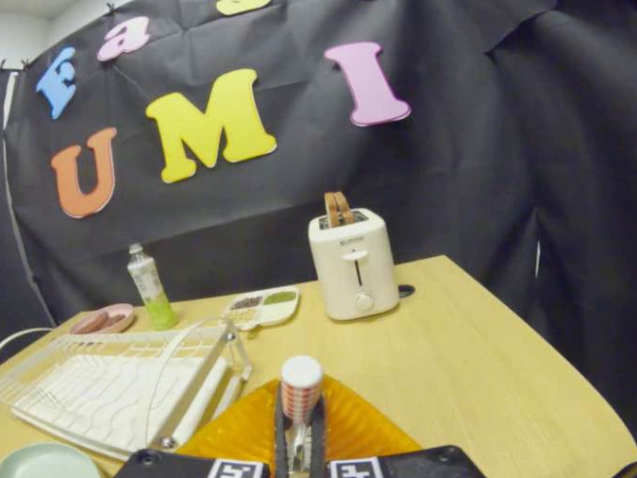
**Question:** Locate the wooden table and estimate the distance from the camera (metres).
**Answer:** (x=493, y=397), 0.214 metres

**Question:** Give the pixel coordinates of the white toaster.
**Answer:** (x=354, y=264)

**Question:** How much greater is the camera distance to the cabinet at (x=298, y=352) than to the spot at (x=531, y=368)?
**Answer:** not in this picture

